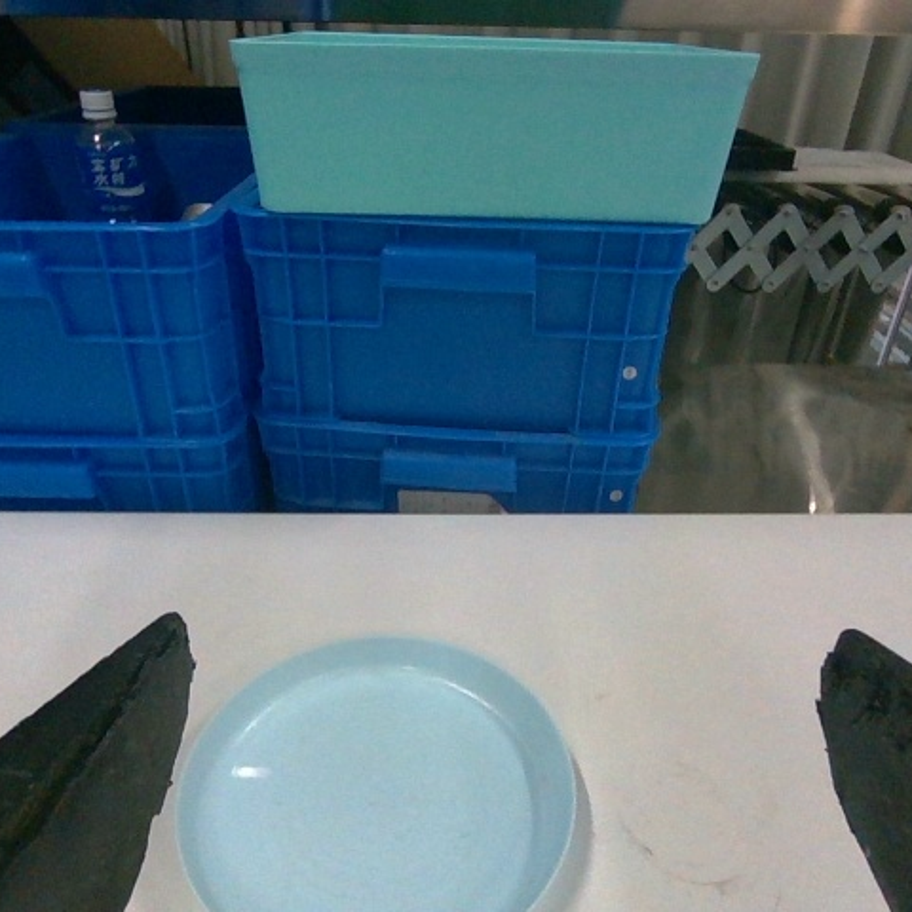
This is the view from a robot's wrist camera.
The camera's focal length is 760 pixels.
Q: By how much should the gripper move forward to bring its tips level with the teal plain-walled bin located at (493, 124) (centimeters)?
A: 43.2 cm
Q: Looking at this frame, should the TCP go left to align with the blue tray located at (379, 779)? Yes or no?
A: yes
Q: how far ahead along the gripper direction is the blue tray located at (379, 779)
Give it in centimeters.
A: 16.8 cm
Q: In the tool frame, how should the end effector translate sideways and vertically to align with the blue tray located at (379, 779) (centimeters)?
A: 4.2 cm to the left, then 24.6 cm down
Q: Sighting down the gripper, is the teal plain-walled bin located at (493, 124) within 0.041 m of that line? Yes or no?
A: yes
